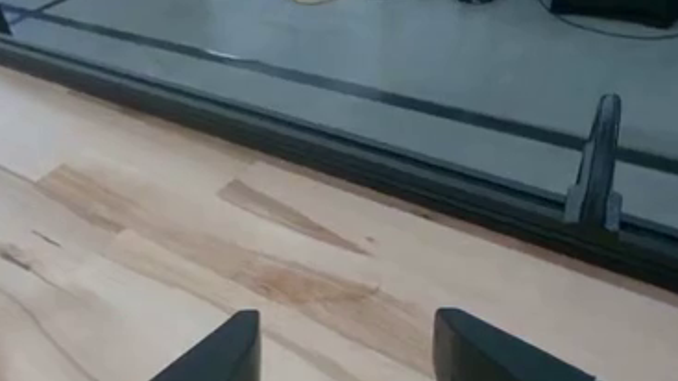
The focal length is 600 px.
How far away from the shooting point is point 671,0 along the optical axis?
2.373m

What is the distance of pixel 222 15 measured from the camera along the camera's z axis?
113.69 inches

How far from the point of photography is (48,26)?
9.767 feet

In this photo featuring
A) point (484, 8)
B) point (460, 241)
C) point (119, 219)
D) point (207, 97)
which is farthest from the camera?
point (484, 8)

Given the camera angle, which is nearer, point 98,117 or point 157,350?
point 157,350

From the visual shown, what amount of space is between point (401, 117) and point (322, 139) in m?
1.701

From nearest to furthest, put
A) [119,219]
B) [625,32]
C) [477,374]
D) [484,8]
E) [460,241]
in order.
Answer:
[477,374] → [460,241] → [119,219] → [625,32] → [484,8]

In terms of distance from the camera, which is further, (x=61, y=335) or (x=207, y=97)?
(x=207, y=97)

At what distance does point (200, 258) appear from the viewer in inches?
12.20

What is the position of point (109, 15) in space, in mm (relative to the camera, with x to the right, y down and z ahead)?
(-1177, -891, 3021)

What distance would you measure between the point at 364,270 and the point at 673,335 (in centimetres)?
13.4

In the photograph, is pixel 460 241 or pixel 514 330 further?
pixel 460 241

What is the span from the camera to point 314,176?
0.360 metres

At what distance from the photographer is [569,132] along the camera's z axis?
1904mm

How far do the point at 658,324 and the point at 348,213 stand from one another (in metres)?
0.155

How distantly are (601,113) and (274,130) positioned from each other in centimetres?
18.6

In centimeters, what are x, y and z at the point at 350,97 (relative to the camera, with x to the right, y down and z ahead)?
(3.2, -33.2, 218.7)

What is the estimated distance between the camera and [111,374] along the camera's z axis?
254mm

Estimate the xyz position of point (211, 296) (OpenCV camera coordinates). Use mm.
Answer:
(-63, 52, 288)

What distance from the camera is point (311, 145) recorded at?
36.8cm

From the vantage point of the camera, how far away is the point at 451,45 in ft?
8.009

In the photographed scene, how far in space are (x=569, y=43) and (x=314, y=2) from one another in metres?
1.175

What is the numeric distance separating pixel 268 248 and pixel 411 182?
0.285ft
